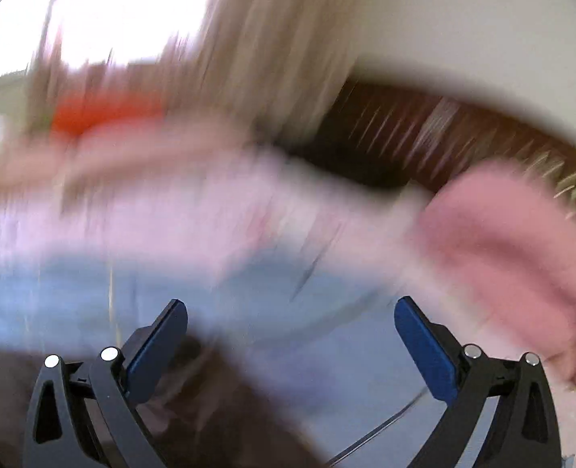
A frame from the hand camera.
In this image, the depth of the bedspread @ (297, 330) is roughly 28.3 centimeters.
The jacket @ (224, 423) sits 16.8 centimeters from the camera.
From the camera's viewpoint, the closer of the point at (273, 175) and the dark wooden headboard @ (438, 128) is the point at (273, 175).
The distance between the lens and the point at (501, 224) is 36.1 centimeters.
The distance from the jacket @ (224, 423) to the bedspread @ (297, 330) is 14.3 centimeters.
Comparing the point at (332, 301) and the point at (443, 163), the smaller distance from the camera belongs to the point at (332, 301).
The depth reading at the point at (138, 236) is 37.6 centimeters.
